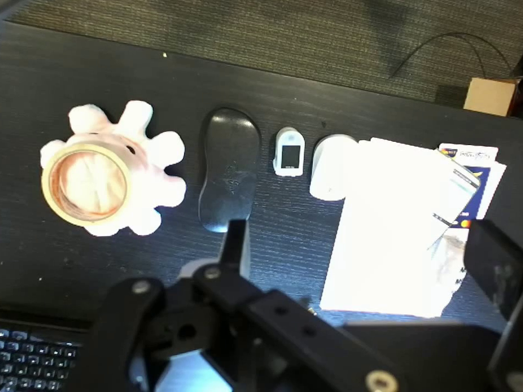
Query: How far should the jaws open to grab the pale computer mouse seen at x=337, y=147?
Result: approximately 5.2 cm
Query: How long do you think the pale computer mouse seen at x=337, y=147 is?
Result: approximately 9.7 cm
